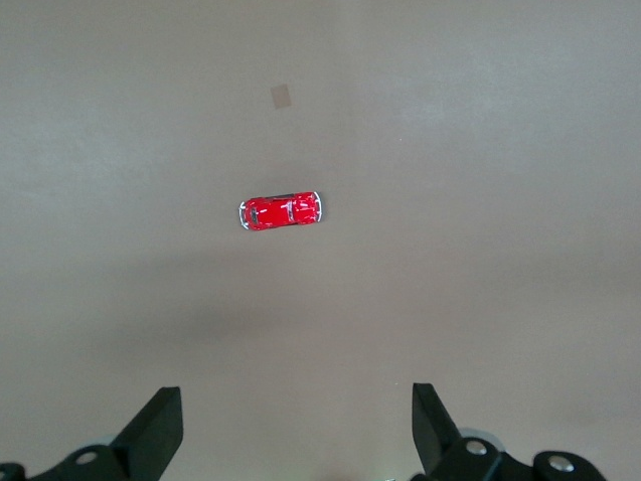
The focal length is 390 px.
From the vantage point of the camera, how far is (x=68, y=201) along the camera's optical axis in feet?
1.875

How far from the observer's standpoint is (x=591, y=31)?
0.523 meters

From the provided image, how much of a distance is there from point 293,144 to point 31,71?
0.370 meters

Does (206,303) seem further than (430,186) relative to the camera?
Yes

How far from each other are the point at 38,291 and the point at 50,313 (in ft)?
0.127

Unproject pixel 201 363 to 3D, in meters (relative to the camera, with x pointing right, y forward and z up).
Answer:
(-0.190, 0.621, -0.197)

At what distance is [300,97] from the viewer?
0.542m

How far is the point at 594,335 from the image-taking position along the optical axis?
1.995ft

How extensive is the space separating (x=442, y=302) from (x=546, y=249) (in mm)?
175

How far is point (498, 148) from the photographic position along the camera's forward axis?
553 millimetres

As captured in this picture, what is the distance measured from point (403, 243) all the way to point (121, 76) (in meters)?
0.461

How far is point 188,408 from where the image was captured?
0.636m

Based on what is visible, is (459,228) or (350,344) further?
(350,344)

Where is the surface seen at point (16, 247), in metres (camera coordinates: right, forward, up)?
(-0.456, 0.585, -0.010)

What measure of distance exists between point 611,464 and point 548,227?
43.8 cm

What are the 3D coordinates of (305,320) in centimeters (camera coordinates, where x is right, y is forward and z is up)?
(-2.3, 60.6, -12.5)

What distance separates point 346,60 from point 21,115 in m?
0.460

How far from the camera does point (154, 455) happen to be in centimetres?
12.5

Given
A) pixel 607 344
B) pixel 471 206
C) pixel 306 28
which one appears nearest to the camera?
pixel 306 28

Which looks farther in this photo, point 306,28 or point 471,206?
point 471,206

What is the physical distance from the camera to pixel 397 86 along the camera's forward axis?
53.8 cm

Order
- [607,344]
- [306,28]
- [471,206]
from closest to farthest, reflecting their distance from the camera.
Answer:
[306,28], [471,206], [607,344]

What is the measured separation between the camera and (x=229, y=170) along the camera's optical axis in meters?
0.563
